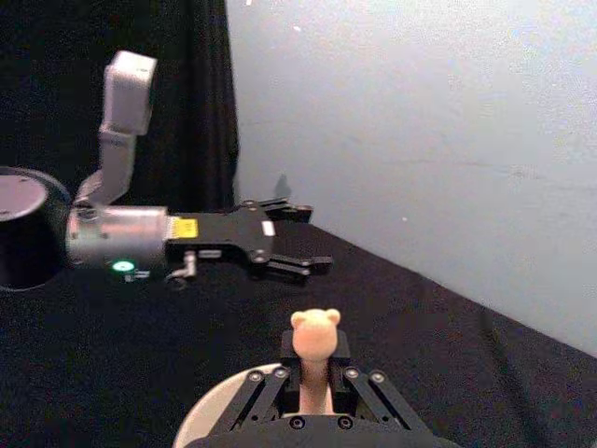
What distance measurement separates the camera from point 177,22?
33.66 inches

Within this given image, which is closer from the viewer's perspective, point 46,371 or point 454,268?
point 46,371

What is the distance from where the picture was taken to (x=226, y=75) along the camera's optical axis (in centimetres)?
90.1

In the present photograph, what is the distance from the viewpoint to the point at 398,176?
0.565m

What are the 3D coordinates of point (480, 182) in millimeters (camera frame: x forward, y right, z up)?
(462, 233, 53)

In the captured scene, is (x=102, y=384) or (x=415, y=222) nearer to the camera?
(x=102, y=384)

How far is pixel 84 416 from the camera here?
31.1cm

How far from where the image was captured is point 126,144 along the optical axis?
25.2cm

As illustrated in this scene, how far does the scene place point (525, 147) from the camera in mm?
413

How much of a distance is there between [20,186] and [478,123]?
0.481 m

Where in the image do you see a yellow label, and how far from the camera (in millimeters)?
[187,228], 333 millimeters

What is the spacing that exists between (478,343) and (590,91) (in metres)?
0.281

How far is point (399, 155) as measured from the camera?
21.87 inches

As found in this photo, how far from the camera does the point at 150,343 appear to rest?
0.405 meters

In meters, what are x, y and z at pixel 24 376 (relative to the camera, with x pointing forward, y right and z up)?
(0.351, -0.262, -0.147)

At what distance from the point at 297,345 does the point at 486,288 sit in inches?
16.70

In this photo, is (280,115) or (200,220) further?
(280,115)

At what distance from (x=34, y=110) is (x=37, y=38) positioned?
0.142m
